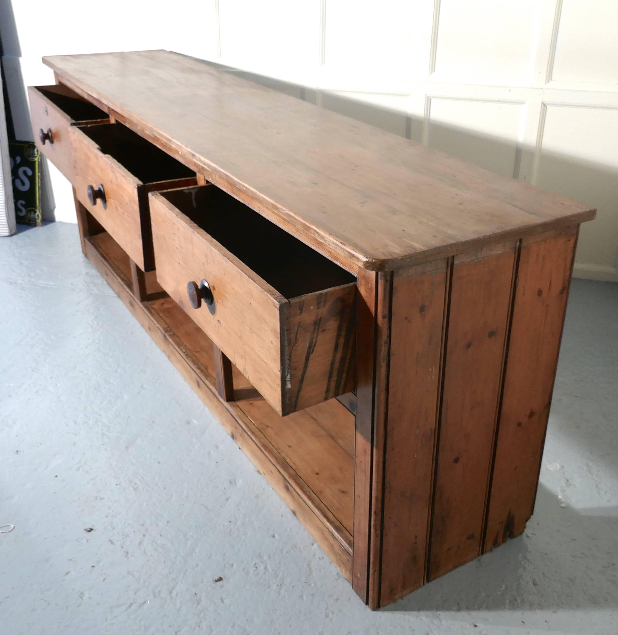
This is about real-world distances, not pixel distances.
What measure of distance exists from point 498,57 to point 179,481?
1813 mm

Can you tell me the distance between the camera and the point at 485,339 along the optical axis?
1114mm

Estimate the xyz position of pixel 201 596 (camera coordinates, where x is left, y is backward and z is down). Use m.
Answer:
(0.20, -1.25, 0.53)

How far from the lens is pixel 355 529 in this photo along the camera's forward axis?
119cm

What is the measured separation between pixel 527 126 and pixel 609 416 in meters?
1.15

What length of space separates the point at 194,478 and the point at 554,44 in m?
1.86

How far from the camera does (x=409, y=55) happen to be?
243 cm

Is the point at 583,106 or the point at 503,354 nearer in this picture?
the point at 503,354

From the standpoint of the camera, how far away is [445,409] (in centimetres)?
113

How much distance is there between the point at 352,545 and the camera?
4.07 ft

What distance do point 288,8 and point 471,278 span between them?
1.89 m

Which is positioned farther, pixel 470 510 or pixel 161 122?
pixel 161 122

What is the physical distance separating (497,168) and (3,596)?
6.91ft

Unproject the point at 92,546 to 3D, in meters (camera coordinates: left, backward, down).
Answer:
(0.45, -1.37, 0.48)

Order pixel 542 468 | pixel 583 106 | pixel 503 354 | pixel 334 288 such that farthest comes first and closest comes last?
pixel 583 106 → pixel 542 468 → pixel 503 354 → pixel 334 288

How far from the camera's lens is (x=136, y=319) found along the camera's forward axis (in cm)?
227

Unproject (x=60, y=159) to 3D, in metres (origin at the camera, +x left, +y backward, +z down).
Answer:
(0.81, -2.14, -0.51)

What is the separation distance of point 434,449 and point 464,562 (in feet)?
1.09

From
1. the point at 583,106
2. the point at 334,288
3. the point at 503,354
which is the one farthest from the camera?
the point at 583,106

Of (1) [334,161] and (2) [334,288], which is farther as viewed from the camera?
(1) [334,161]

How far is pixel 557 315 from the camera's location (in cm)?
119

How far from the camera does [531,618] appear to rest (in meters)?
1.21

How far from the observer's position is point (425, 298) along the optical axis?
1.00 m
